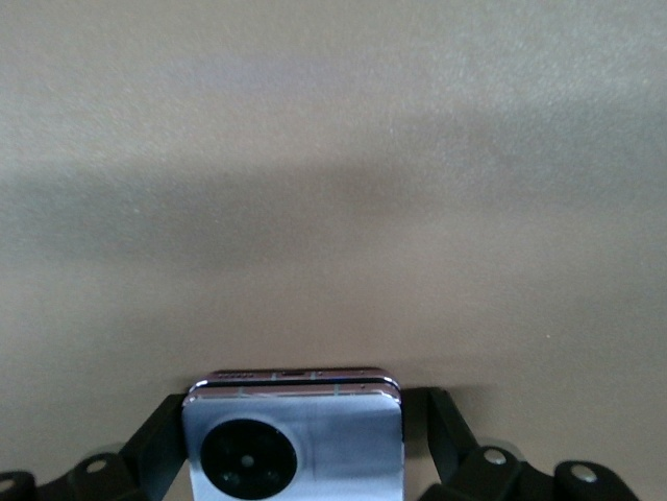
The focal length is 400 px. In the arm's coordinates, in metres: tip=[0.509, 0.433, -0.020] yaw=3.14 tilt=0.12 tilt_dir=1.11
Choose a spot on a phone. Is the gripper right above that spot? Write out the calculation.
Phone: pixel (293, 443)
Spot straight below the gripper: (309, 399)
Offset right in the picture ~ -0.002 m
Offset up in the picture ~ 0.007 m, ignoring height (the point only appears below the landing spot because of the viewpoint)
Picture right, in the arm's axes = (cos(yaw), sin(yaw)) = (cos(3.14), sin(3.14)) = (-1.000, 0.002)
Picture up, in the arm's axes = (-sin(yaw), cos(yaw)) = (-0.002, -1.000)
Move = offset right * picture right + offset up * picture up = -0.002 * (-1.000, 0.002) + 0.007 * (-0.002, -1.000) = (0.002, -0.007) m
Goal = tip + move = (0.509, 0.433) + (0.002, -0.007) = (0.511, 0.426) m
Distance to move = sqrt(0.002**2 + (-0.007)**2) = 0.007 m
Lined up (within 0.02 m)? 0.007 < 0.02, so yes
